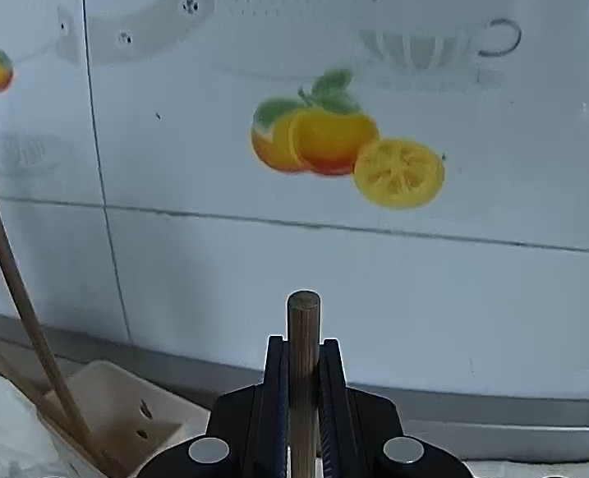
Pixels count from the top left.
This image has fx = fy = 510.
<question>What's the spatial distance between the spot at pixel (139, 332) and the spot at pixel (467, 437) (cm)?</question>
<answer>23.3 cm</answer>
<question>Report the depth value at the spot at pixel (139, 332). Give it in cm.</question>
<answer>34.1 cm</answer>
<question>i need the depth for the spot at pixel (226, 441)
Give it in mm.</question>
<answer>83 mm</answer>
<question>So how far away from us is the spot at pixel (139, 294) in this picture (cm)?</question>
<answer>32.6 cm</answer>
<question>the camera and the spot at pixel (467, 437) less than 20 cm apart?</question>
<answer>No</answer>
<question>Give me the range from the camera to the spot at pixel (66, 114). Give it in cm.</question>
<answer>27.7 cm</answer>
